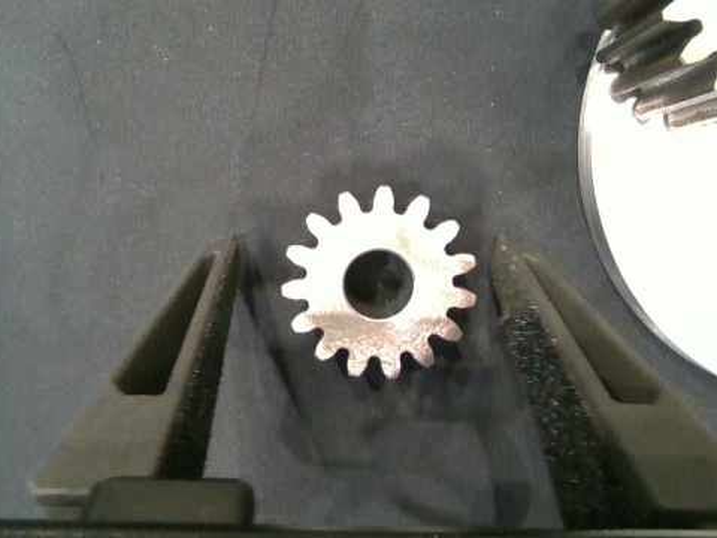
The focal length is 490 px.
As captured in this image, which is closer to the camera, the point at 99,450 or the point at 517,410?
the point at 99,450

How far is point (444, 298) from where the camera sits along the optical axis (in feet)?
0.352

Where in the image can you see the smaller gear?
(380, 284)

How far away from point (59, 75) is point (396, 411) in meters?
0.130

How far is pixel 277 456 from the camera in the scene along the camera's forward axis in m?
0.137

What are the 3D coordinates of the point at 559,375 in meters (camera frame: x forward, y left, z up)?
(0.089, -0.036, -0.019)

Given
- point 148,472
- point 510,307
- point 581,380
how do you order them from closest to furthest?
point 148,472 → point 581,380 → point 510,307

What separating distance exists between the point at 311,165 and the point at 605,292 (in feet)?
0.278

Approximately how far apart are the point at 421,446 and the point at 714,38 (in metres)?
0.112

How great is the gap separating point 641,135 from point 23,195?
0.160 m

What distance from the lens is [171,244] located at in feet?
0.426

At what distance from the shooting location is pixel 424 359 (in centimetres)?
10.9

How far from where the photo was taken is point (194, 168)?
12.8 cm

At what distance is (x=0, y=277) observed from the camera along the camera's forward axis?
13.0cm

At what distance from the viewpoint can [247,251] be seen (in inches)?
5.13

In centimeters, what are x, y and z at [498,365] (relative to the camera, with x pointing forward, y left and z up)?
(13.5, -3.8, -2.6)

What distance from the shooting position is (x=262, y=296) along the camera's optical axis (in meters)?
0.132

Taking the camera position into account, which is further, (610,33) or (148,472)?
(610,33)
